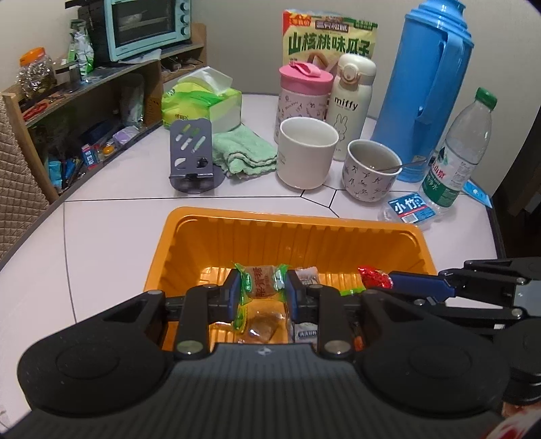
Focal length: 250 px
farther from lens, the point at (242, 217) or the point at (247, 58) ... The point at (247, 58).
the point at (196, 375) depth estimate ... 1.9 in.
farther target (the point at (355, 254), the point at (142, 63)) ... The point at (142, 63).
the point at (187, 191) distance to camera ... 14.2 in.
